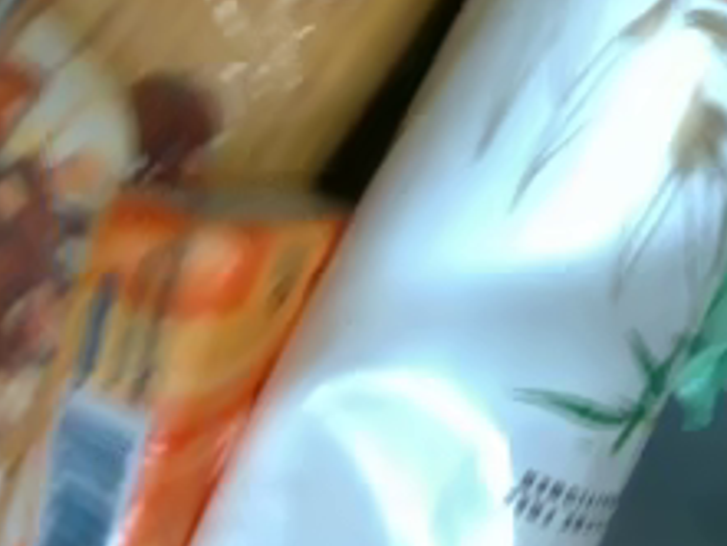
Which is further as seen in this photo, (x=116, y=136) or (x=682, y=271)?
(x=116, y=136)

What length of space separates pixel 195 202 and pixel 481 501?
5.7 cm

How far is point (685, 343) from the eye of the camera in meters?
0.136

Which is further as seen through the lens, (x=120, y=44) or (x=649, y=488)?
(x=649, y=488)

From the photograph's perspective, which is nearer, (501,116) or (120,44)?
(501,116)

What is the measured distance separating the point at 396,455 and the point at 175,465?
0.031 meters

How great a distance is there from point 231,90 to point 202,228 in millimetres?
28

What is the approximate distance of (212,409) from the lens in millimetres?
145

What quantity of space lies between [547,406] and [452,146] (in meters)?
0.035

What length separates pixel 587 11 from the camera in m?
0.131

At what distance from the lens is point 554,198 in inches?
5.14

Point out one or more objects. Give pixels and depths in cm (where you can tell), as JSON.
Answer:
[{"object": "long pasta packet", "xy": [37, 106], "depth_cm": 16.1}, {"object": "orange packet", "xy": [116, 501]}]

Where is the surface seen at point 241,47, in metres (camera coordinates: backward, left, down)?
(-0.159, 0.017, -0.033)

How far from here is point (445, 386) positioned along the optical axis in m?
0.131

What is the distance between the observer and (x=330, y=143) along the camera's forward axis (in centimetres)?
16.4

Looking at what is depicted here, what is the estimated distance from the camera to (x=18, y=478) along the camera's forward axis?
0.166m

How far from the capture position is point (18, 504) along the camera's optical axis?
6.46 inches

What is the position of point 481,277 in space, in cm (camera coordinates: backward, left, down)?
(-13.2, -1.5, 0.1)
